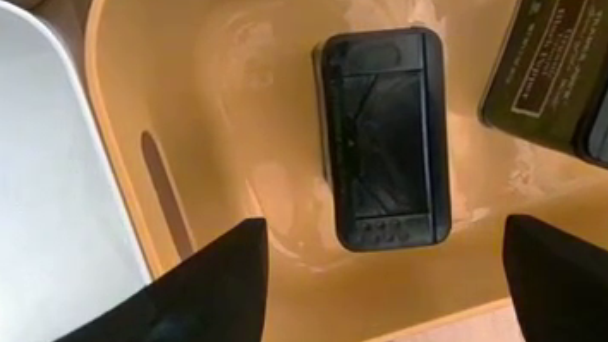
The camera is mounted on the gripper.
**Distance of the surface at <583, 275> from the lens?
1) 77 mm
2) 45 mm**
1)

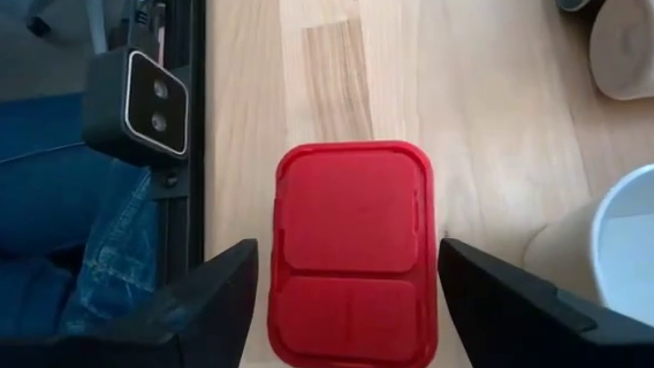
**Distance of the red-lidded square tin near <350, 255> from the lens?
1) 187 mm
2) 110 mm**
2)

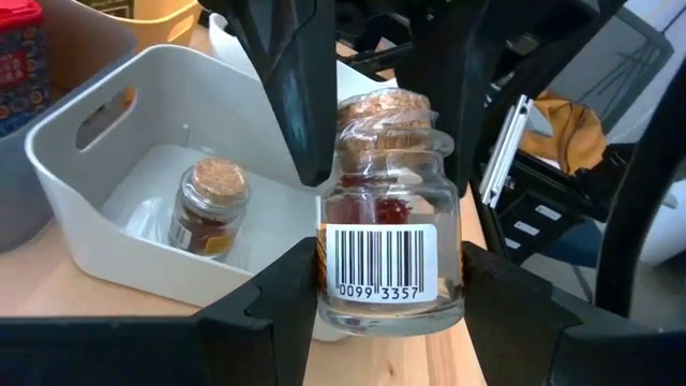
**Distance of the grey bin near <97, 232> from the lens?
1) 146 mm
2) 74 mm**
1)

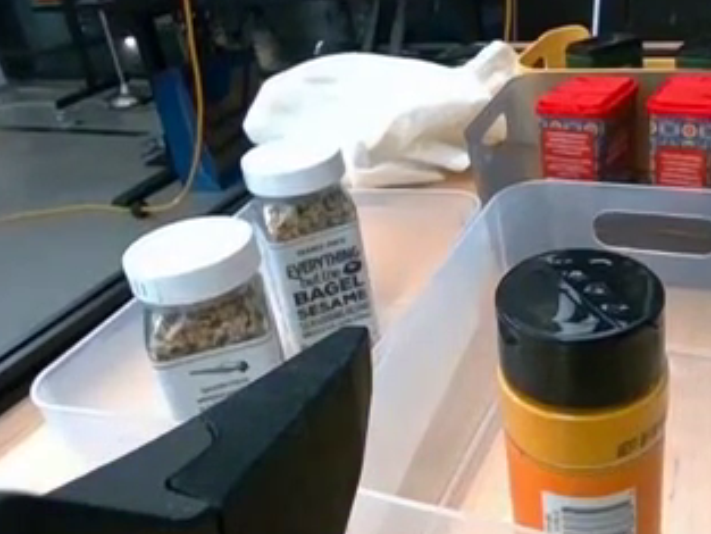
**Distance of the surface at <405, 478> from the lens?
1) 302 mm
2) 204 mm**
1)

